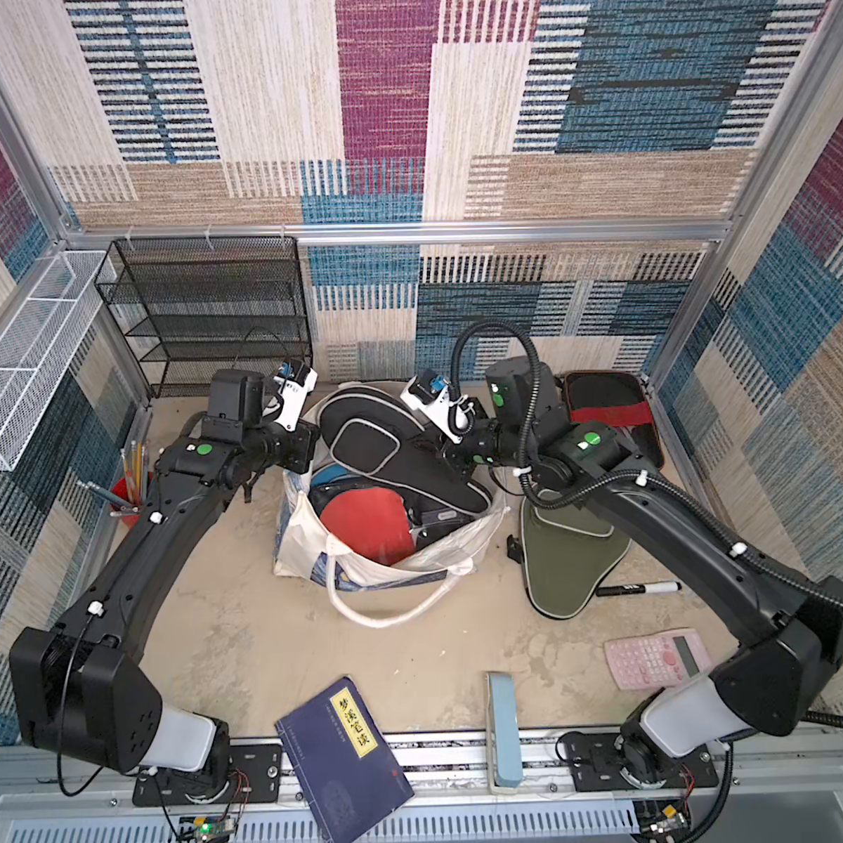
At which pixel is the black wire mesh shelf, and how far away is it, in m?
(228, 308), 1.117 m
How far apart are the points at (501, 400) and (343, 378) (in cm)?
72.1
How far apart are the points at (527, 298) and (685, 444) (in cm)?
47.4
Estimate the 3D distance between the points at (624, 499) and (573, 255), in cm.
68.7
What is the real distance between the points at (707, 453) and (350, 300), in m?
0.79
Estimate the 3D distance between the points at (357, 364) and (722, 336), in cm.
74.0
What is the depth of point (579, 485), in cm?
52.3
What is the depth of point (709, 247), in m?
1.01
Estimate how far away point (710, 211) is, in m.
0.96
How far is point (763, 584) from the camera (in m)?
0.44
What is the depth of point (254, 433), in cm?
66.4
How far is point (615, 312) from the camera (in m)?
1.14
